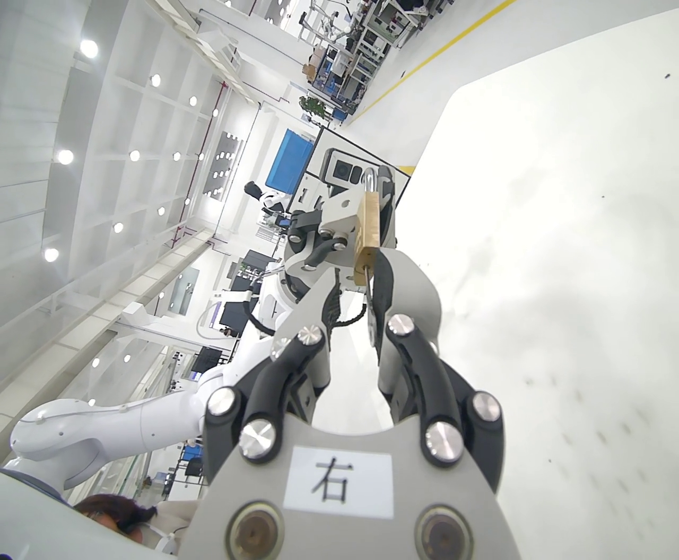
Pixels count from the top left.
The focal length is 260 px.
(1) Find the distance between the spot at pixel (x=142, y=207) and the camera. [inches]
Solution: approximately 171.4 in
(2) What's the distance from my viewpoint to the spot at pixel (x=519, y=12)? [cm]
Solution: approximately 160.4 cm
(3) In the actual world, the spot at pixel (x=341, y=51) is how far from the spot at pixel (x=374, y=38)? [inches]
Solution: approximately 25.0 in
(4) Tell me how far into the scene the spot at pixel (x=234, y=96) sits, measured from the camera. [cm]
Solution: approximately 552.7 cm
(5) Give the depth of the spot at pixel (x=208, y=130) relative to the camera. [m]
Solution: approximately 5.445 m
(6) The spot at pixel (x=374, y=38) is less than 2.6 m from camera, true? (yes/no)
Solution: no
